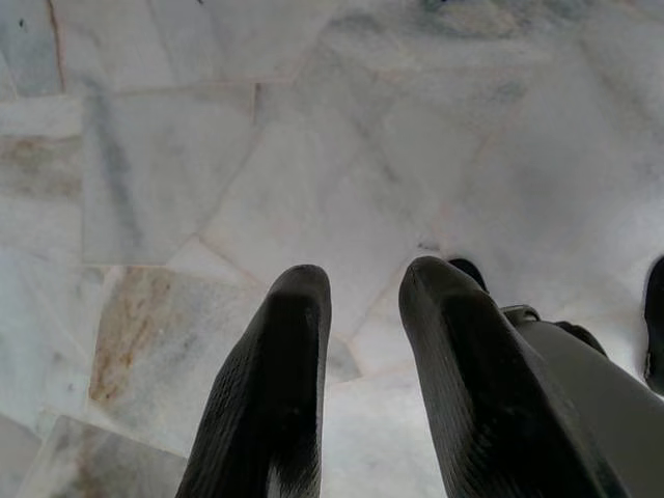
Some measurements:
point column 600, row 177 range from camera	60.3 centimeters
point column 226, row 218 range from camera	73.5 centimeters
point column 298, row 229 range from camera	70.4 centimeters
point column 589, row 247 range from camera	60.6 centimeters
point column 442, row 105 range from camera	64.7 centimeters
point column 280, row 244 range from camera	71.2 centimeters
